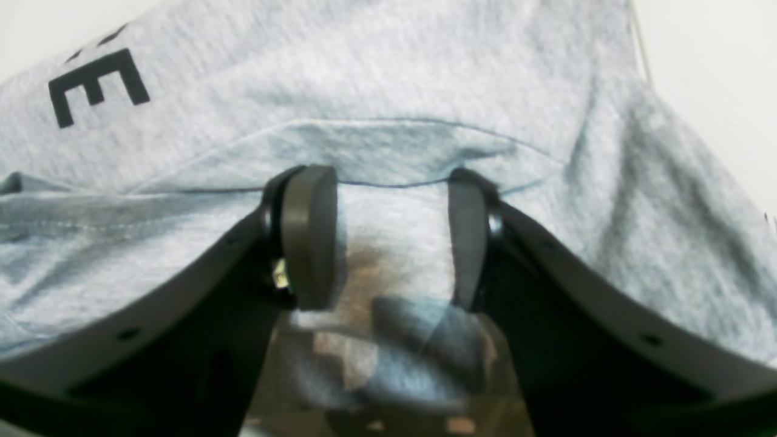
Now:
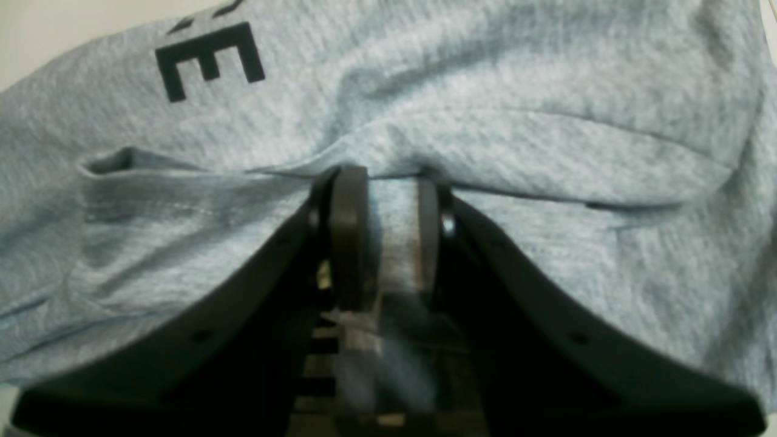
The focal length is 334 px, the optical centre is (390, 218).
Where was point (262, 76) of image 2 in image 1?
[147, 98]
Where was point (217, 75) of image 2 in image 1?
[102, 99]
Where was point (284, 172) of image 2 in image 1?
[165, 188]
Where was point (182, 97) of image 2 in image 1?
[70, 122]
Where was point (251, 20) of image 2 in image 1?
[131, 46]
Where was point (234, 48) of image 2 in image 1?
[116, 73]
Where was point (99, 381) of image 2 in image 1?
on the gripper
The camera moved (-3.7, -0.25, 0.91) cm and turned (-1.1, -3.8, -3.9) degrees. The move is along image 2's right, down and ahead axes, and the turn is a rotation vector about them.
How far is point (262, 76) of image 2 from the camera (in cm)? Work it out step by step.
In image 1: (147, 98)
Lens distortion: small
Corrected for the turn = (147, 98) rotated by (1.1, 3.8, 3.9) degrees = (186, 81)
Disparity in x = 186 - 262 = -76 px
Pixels from centre = 186 - 390 = -204 px
Depth = (focal length · move right - pixels from centre · move ahead) / disparity = (334 · (-3.7) - (-204) · 0.91) / (-76) = (-1235.8 - (-185.64)) / (-76) = -1050.16 / (-76) = 13.8 cm
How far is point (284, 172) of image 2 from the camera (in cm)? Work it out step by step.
In image 1: (165, 188)
Lens distortion: small
Corrected for the turn = (165, 188) rotated by (1.1, 3.8, 3.9) degrees = (198, 169)
Disparity in x = 198 - 284 = -86 px
Pixels from centre = 198 - 390 = -192 px
Depth = (focal length · move right - pixels from centre · move ahead) / disparity = (334 · (-3.7) - (-192) · 0.91) / (-86) = (-1235.8 - (-174.72)) / (-86) = -1061.08 / (-86) = 12.3 cm
